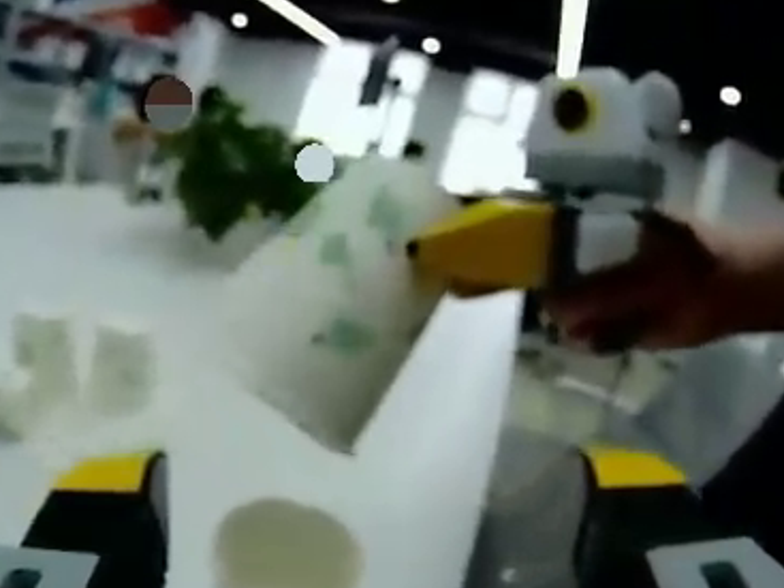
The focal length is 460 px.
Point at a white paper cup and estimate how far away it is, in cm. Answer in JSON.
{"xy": [289, 563], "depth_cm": 18.3}
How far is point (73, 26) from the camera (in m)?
3.973
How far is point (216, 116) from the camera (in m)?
0.812
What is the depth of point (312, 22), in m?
5.347
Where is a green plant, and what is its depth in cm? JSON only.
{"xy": [236, 163], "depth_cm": 74.0}
